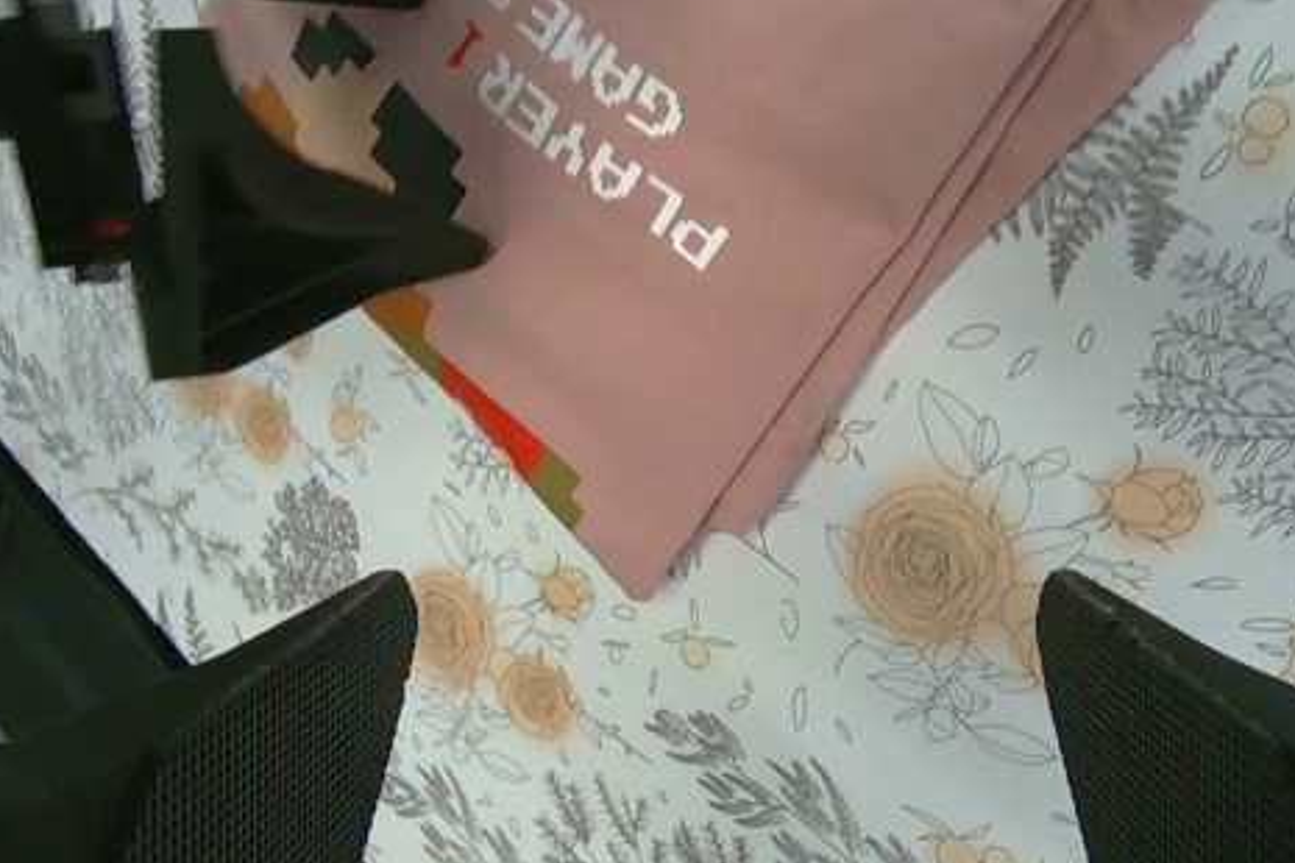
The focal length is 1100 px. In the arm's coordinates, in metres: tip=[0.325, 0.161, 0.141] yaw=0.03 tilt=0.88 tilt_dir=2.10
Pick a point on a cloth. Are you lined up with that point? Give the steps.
Cloth: pixel (753, 40)
Where the gripper would land, going straight down: (1002, 473)
Error right in the picture ≈ -0.060 m
Error up in the picture ≈ 0.103 m
Picture right, in the arm's axes = (cos(yaw), sin(yaw)) = (cos(0.03), sin(0.03)) = (1.000, 0.030)
Picture up, in the arm's axes = (-sin(yaw), cos(yaw)) = (-0.030, 1.000)
Move = error right × picture right + error up × picture up = -0.060 × (1.000, 0.030) + 0.103 × (-0.030, 1.000) = (-0.063, 0.101) m
Target = tip + move = (0.325, 0.161) + (-0.063, 0.101) = (0.262, 0.262) m
Distance to move = √((-0.063)² + 0.101²) = 0.119 m
Lined up (within 0.02 m)? 0.119 ≥ 0.02, so no
